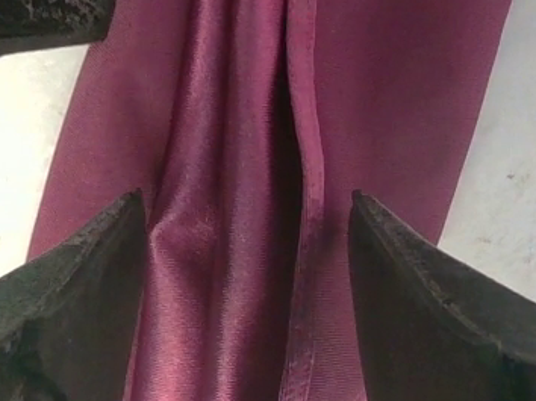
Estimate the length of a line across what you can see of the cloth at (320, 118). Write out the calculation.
Physical size ≈ 9.7 cm
Endpoints: (94, 48), (462, 162)
Size in the image = √((462 - 94)² + (162 - 48)²) = 385 px
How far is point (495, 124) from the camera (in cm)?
17.7
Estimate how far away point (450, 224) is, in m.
0.18
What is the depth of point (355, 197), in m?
0.15
